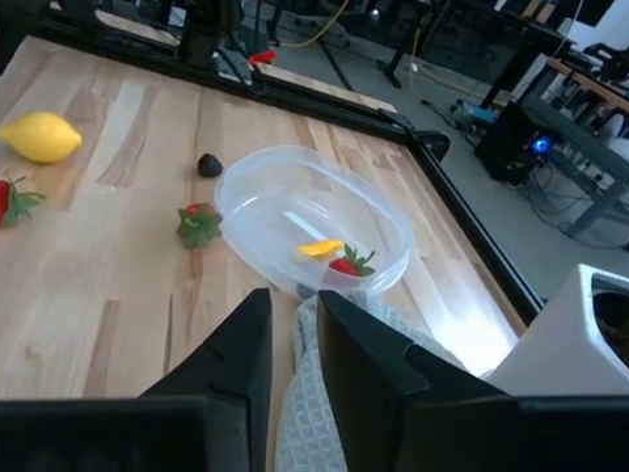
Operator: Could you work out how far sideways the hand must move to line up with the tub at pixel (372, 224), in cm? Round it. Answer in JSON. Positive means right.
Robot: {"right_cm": 10}
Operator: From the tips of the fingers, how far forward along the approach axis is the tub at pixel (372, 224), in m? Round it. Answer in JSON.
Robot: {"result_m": 0.32}
